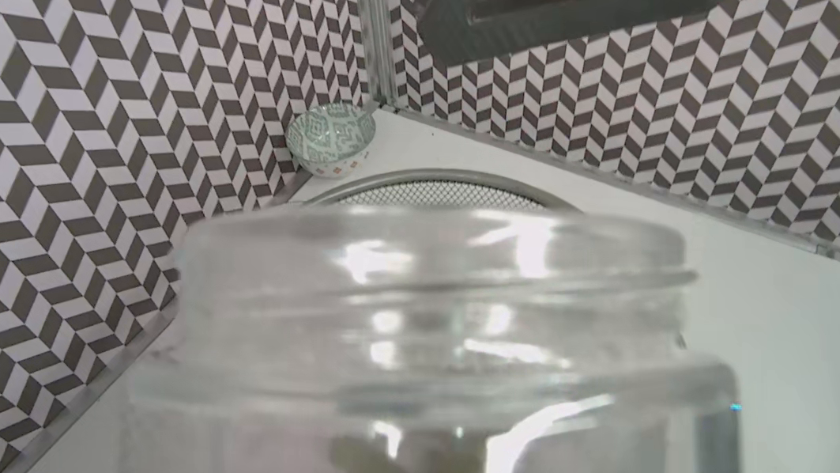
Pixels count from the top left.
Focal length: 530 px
### the patterned bowl how wide
(in cm)
roughly 10 centimeters

### How far into the scene is the patterned bowl, counting from the camera (cm)?
About 64 centimeters from the camera.

